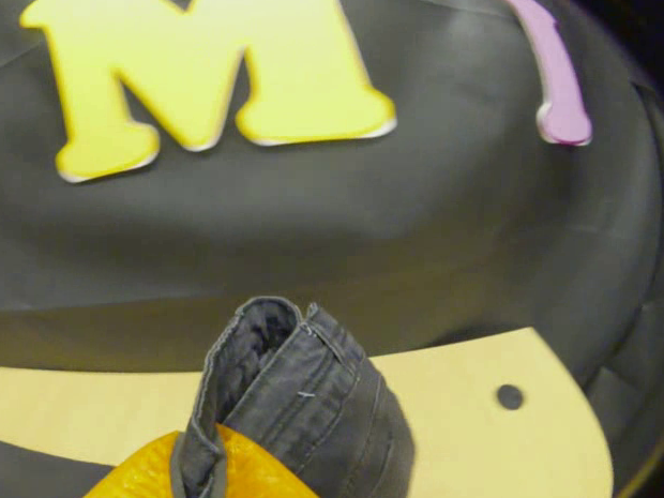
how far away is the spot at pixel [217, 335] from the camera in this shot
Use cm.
roughly 42.7 cm
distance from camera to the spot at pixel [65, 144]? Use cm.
roughly 27.5 cm
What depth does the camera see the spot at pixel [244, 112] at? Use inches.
roughly 12.1 in
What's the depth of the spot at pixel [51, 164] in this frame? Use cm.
roughly 27.8 cm
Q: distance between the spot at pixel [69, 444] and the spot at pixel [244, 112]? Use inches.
roughly 21.0 in
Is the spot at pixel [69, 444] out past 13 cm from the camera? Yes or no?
yes
